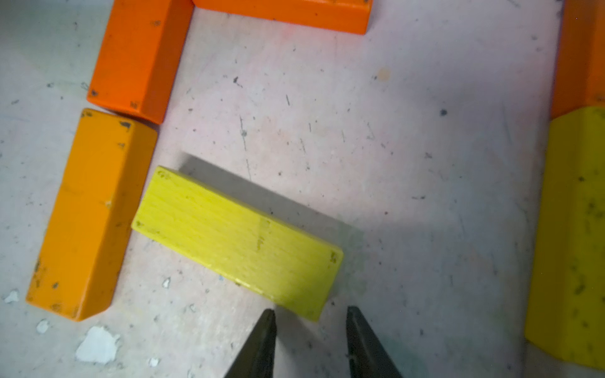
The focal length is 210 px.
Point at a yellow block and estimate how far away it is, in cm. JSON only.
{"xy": [235, 242], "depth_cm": 8.9}
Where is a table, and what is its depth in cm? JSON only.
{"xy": [425, 164], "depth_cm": 9.8}
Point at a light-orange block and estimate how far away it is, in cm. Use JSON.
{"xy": [91, 213], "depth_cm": 9.6}
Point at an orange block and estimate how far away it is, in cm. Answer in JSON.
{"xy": [140, 55], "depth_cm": 9.8}
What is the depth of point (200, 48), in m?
0.111
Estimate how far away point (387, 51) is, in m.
0.103
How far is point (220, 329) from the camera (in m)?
0.102
